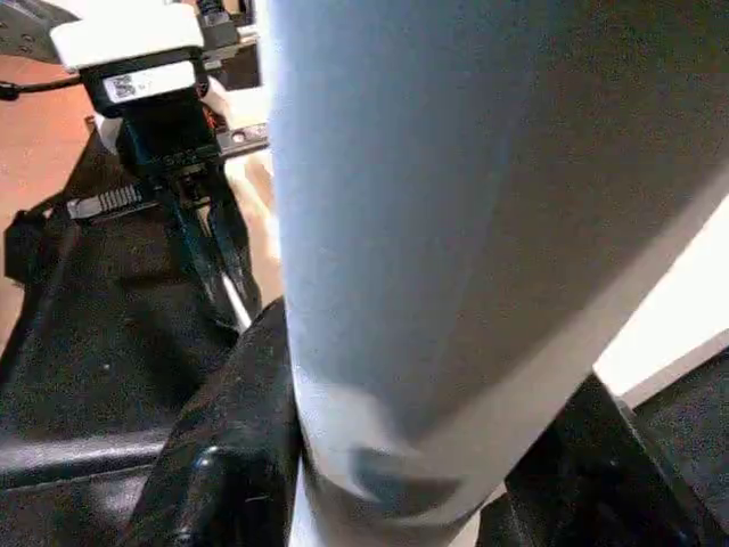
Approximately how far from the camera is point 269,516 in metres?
0.070

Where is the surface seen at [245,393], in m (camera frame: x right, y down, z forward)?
(-0.021, 0.020, 0.076)

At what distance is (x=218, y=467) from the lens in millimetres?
65

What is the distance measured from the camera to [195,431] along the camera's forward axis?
6.9cm

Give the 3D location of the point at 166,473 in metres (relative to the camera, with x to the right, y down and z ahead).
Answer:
(-0.029, 0.028, 0.064)

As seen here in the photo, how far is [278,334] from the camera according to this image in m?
0.089

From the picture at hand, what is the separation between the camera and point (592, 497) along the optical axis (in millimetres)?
67

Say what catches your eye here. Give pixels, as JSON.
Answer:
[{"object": "leg", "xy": [455, 229]}]

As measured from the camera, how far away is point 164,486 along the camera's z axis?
0.062m

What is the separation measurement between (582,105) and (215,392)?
67 millimetres

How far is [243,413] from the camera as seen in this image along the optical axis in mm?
73

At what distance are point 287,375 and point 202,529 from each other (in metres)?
0.030

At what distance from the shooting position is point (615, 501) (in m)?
0.065
